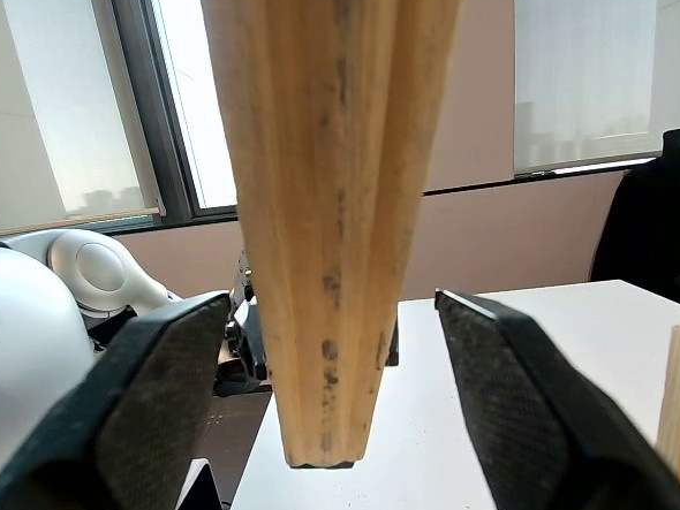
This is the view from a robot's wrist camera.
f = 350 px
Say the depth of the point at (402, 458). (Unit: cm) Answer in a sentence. The z-distance from the camera to the point at (402, 458) is 39.0 cm.
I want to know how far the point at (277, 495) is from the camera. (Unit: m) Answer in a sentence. The point at (277, 495) sits 0.369 m from the camera.
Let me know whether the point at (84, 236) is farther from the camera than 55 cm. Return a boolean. False
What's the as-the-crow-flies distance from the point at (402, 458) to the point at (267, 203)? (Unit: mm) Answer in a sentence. As the crow flies, the point at (402, 458) to the point at (267, 203) is 408 mm.
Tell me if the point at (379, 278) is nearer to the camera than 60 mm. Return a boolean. False
